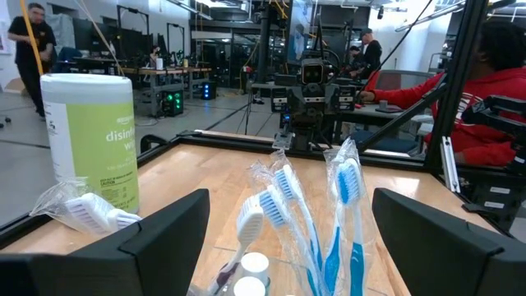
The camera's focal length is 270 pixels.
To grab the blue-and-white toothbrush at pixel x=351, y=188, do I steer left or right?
Right.
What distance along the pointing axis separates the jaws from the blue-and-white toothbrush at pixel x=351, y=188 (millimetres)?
61 millimetres.
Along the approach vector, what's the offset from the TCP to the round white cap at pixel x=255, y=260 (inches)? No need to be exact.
3 inches.
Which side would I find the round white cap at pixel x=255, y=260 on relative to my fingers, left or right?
Left.
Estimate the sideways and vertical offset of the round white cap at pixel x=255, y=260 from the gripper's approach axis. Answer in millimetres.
Left by 18 millimetres, down by 100 millimetres.
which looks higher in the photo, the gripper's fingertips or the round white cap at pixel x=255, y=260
The gripper's fingertips.
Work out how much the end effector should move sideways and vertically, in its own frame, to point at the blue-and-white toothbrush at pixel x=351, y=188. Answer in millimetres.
Right by 47 millimetres, down by 29 millimetres.
